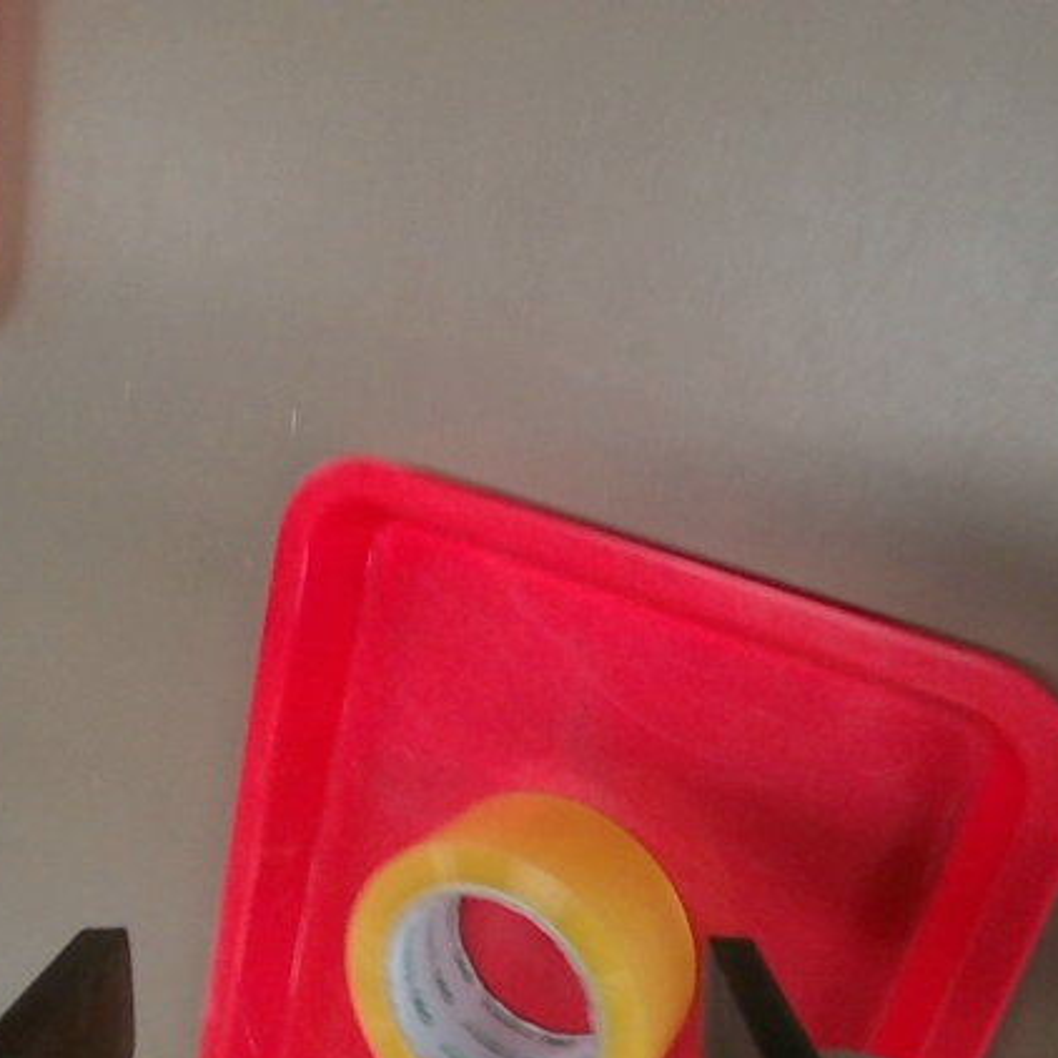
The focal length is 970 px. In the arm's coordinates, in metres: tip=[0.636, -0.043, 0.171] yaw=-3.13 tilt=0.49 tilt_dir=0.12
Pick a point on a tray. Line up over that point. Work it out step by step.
Tray: pixel (763, 680)
Spot straight below the gripper: (703, 708)
Offset right in the picture ≈ 0.019 m
Offset up in the picture ≈ 0.012 m
Picture right, in the arm's axes = (cos(yaw), sin(yaw)) = (cos(-3.13), sin(-3.13)) = (-1.000, -0.012)
Picture up, in the arm's axes = (-sin(yaw), cos(yaw)) = (0.012, -1.000)
Move = offset right * picture right + offset up * picture up = 0.019 * (-1.000, -0.012) + 0.012 * (0.012, -1.000) = (-0.019, -0.012) m
New position = tip + move = (0.636, -0.043) + (-0.019, -0.012) = (0.617, -0.055) m
Length of the move = sqrt((-0.019)^2 + (-0.012)^2) = 0.022 m
Lined up before the move (within 0.02 m)? 0.022 >= 0.02, so no
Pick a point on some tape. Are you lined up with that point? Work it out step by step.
Tape: pixel (525, 976)
Spot straight below the gripper: (703, 708)
Offset right in the picture ≈ -0.065 m
Offset up in the picture ≈ -0.114 m
Picture right, in the arm's axes = (cos(yaw), sin(yaw)) = (cos(-3.13), sin(-3.13)) = (-1.000, -0.012)
Picture up, in the arm's axes = (-sin(yaw), cos(yaw)) = (0.012, -1.000)
Move = offset right * picture right + offset up * picture up = -0.065 * (-1.000, -0.012) + (-0.114) * (0.012, -1.000) = (0.064, 0.115) m
New position = tip + move = (0.636, -0.043) + (0.064, 0.115) = (0.700, 0.072) m
Length of the move = sqrt(0.064^2 + 0.115^2) = 0.132 m
Lined up (within 0.02 m)? 0.132 >= 0.02, so no
